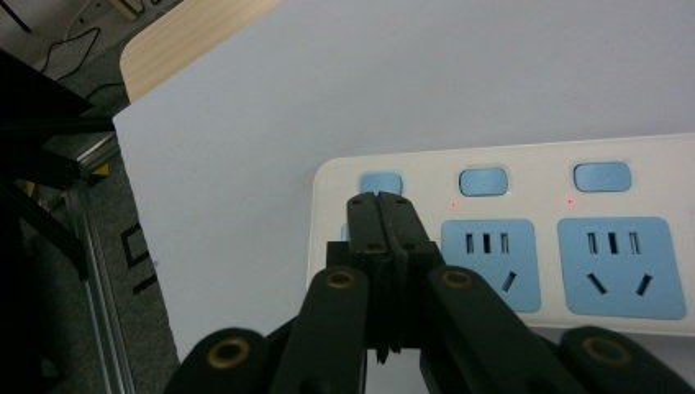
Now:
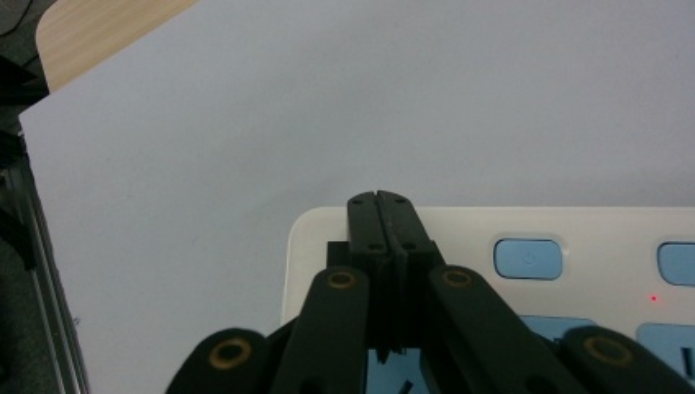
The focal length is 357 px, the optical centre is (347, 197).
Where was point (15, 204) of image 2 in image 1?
[72, 221]
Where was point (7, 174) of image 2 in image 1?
[66, 195]
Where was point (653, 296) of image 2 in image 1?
[569, 200]
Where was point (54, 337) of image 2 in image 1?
[103, 342]
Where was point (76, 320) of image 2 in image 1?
[155, 263]
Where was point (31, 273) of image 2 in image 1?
[85, 283]
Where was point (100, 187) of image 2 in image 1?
[173, 166]
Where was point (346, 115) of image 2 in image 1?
[358, 102]
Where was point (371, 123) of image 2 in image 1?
[377, 107]
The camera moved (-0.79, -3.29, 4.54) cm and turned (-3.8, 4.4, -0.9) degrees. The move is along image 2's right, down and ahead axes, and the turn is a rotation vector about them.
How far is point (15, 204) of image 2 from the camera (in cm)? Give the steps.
In image 1: (72, 221)
Lens distortion: small
With the camera's turn undone = (72, 221) rotated by (3.8, -4.4, 0.9) degrees = (26, 193)
Parallax in x = 26 - 15 = 11 px
Pixels from centre = 26 - 347 = -321 px
Depth = (focal length * move right - pixels from centre * move ahead) / parallax = (357 * (-0.79) - (-321) * 4.54) / 11 = (-282.03 - (-1457.34)) / 11 = 1175.31 / 11 = 106.8 cm
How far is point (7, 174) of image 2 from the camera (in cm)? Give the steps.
In image 1: (66, 195)
Lens distortion: small
With the camera's turn undone = (66, 195) rotated by (3.8, -4.4, 0.9) degrees = (18, 165)
Parallax in x = 18 - 7 = 11 px
Pixels from centre = 18 - 347 = -329 px
Depth = (focal length * move right - pixels from centre * move ahead) / parallax = (357 * (-0.79) - (-329) * 4.54) / 11 = (-282.03 - (-1493.66)) / 11 = 1211.63 / 11 = 110.1 cm
